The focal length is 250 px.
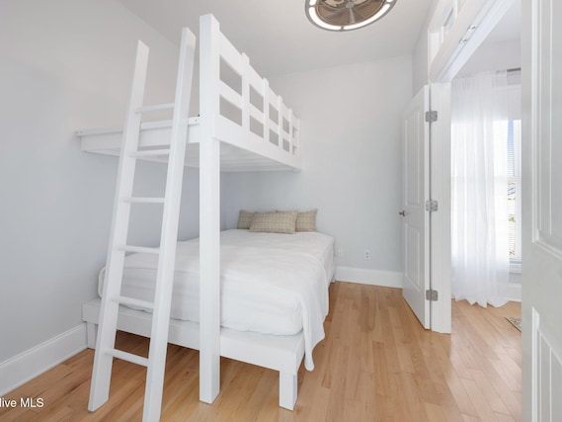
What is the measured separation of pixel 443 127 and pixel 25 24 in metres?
2.86

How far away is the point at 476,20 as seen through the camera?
1379 millimetres

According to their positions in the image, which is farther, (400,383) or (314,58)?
(314,58)

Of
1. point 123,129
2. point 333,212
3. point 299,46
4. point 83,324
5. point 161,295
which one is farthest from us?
point 333,212

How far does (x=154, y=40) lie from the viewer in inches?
95.7

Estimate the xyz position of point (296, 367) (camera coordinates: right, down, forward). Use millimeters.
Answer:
(72, 751, 1226)

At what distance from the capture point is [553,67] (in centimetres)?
61

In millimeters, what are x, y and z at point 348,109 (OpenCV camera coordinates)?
(828, -1273, 3215)

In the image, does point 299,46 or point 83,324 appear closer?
point 83,324

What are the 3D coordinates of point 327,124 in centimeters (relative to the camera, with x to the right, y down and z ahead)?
(58, -112, 329)

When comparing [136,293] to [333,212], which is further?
[333,212]

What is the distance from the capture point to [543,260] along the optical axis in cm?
68

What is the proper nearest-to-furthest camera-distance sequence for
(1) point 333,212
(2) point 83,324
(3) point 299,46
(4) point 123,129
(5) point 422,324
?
(4) point 123,129 → (2) point 83,324 → (5) point 422,324 → (3) point 299,46 → (1) point 333,212

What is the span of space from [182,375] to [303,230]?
2.04 meters

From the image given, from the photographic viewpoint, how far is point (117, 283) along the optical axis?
4.26 feet

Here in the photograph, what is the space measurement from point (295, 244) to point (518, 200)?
223 centimetres

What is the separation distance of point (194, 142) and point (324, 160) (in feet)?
7.23

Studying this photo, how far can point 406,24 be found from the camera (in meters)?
2.45

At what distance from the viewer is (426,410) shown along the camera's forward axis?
1280mm

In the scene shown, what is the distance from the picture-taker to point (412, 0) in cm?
215

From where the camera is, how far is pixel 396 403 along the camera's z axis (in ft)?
4.33

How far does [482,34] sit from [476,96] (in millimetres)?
1391

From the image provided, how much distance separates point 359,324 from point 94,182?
7.73 ft
